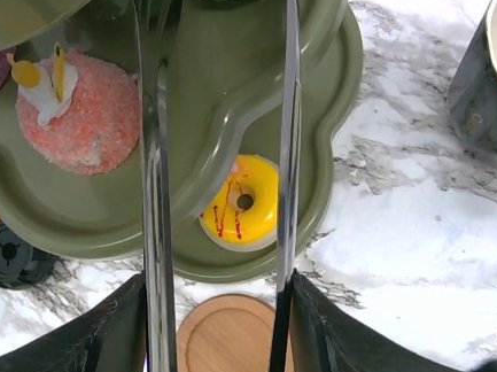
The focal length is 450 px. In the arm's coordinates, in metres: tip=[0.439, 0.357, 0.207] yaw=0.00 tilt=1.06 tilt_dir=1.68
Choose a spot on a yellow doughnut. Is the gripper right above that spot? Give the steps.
Yellow doughnut: at (239, 221)
Spot straight below the gripper: (280, 297)
Error right in the image ≈ -0.022 m
Error up in the image ≈ 0.051 m
Image right, in the arm's axes = (cos(yaw), sin(yaw)) = (cos(0.00), sin(0.00)) = (1.000, 0.000)
Image up, in the arm's axes = (-sin(yaw), cos(yaw)) = (0.000, 1.000)
Move = error right × image right + error up × image up = -0.022 × (1.000, 0.000) + 0.051 × (0.000, 1.000) = (-0.022, 0.051) m
New position = tip + move = (0.439, 0.357) + (-0.022, 0.051) = (0.417, 0.408) m
Distance to move = √((-0.022)² + 0.051²) = 0.056 m
Lined up (within 0.02 m)? 0.056 ≥ 0.02, so no
